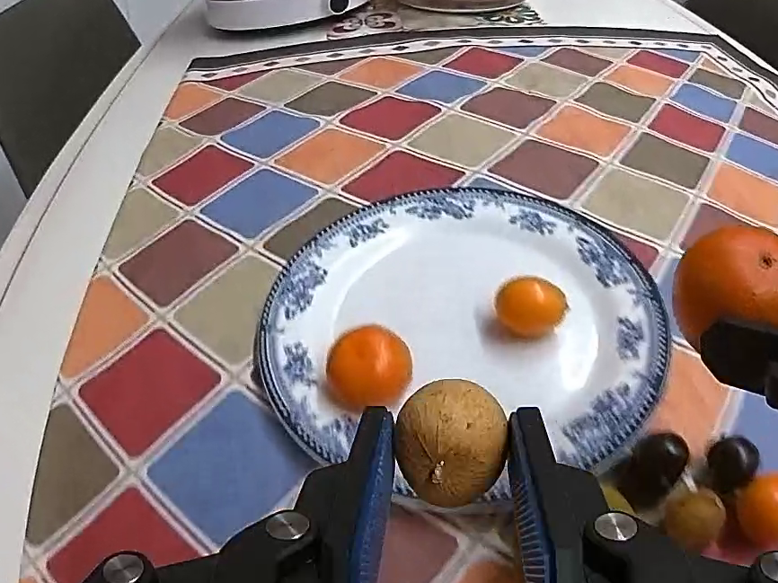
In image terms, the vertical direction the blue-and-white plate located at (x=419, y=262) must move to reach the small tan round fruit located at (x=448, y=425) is down.
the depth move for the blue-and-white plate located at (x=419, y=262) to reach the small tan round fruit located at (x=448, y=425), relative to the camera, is closer
